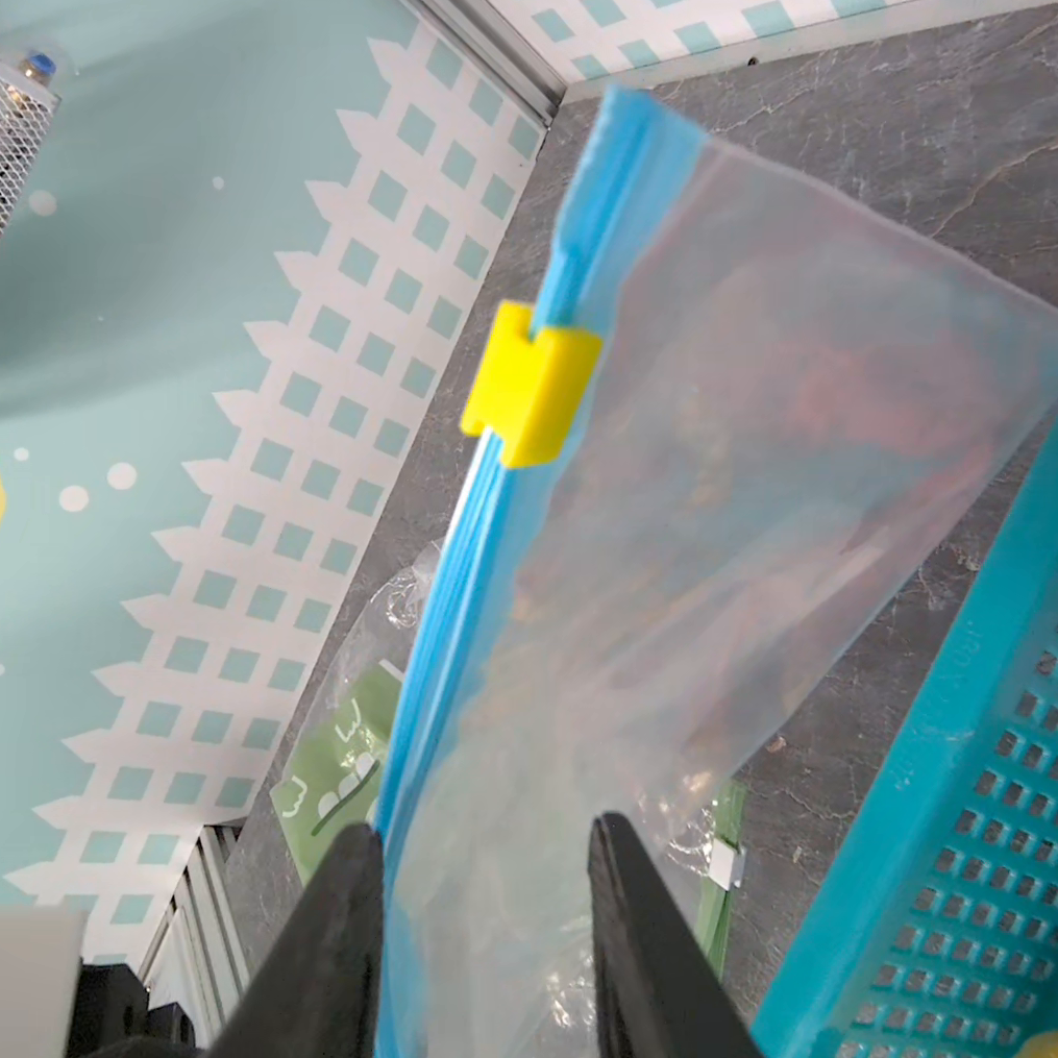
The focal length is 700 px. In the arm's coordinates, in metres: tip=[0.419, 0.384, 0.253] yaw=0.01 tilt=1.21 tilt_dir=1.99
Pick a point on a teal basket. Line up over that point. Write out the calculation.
Teal basket: pixel (1042, 889)
Going straight down, the gripper lands at: (883, 920)
Offset right in the image: about 0.023 m
Offset up in the image: about 0.009 m
Image right, in the arm's axes = (cos(yaw), sin(yaw)) = (cos(0.01), sin(0.01)) = (1.000, 0.010)
Image up, in the arm's axes = (-sin(yaw), cos(yaw)) = (-0.010, 1.000)
Move = offset right * image right + offset up * image up = 0.023 * (1.000, 0.010) + 0.009 * (-0.010, 1.000) = (0.023, 0.009) m
Goal = tip + move = (0.419, 0.384) + (0.023, 0.009) = (0.442, 0.393) m
Length of the move = sqrt(0.023^2 + 0.009^2) = 0.025 m
Lined up before moving (within 0.02 m)? 0.025 >= 0.02, so no
